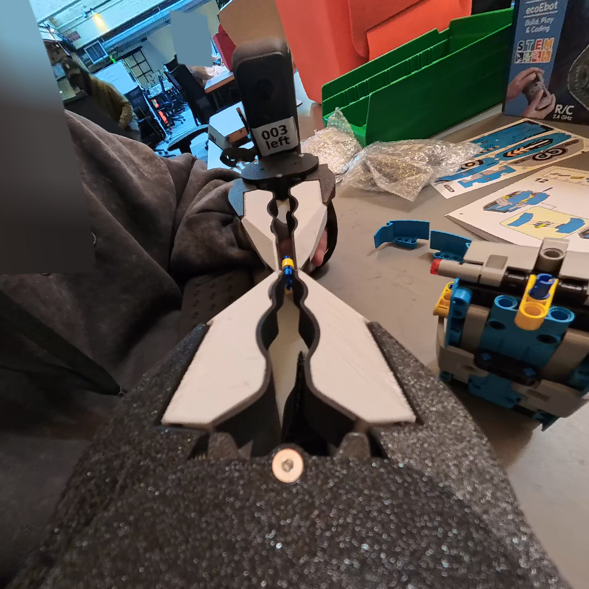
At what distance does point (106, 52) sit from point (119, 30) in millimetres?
455

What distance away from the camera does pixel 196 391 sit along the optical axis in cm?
7.0

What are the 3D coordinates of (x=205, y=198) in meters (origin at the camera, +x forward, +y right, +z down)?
(0.349, -0.119, -0.128)

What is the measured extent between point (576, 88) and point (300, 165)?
1.213 ft

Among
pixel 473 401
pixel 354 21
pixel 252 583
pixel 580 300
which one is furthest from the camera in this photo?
pixel 354 21

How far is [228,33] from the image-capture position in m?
0.952

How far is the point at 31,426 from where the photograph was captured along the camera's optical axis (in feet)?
0.628

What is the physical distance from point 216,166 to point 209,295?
609 millimetres

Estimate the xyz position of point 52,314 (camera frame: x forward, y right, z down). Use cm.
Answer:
(22.9, -21.7, 1.8)

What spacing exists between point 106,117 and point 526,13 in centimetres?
143.0

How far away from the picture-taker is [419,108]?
41.2 cm

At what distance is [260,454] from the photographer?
0.598 ft

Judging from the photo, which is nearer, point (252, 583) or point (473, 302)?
point (252, 583)

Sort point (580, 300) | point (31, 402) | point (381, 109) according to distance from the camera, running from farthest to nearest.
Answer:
1. point (381, 109)
2. point (31, 402)
3. point (580, 300)

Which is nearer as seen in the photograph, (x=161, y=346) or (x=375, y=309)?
(x=375, y=309)

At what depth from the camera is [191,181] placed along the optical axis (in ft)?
1.247

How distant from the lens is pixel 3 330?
18.3 cm

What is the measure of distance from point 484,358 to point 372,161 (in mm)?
325

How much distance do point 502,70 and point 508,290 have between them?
504 mm

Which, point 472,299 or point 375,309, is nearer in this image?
point 472,299

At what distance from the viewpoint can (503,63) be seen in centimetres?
40.2

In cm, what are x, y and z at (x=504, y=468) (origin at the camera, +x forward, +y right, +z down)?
(15.0, 12.2, 10.1)

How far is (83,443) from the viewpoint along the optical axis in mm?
214
